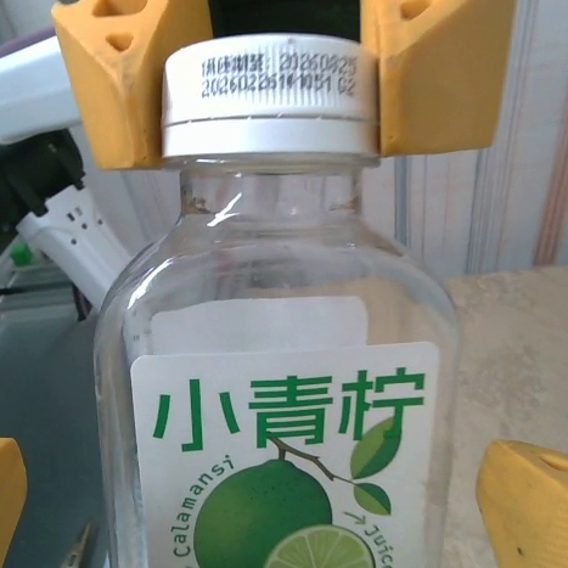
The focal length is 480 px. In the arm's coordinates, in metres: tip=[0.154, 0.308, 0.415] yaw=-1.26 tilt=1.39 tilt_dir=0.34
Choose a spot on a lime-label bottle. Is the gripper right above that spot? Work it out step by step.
Lime-label bottle: pixel (277, 343)
Spot straight below the gripper: (249, 461)
Gap right in the picture: about 0.009 m
Gap up in the picture: about 0.002 m
Picture right, in the arm's axes = (cos(yaw), sin(yaw)) = (cos(-1.26), sin(-1.26)) = (0.306, -0.952)
Picture up, in the arm's axes = (-sin(yaw), cos(yaw)) = (0.952, 0.306)
Move = gap right * picture right + gap up * picture up = 0.009 * (0.306, -0.952) + 0.002 * (0.952, 0.306) = (0.005, -0.008) m
Target = tip + move = (0.154, 0.308) + (0.005, -0.008) = (0.159, 0.300) m
Distance to move = sqrt(0.005^2 + (-0.008)^2) = 0.009 m
Lined up (within 0.02 m)? 0.009 < 0.02, so yes
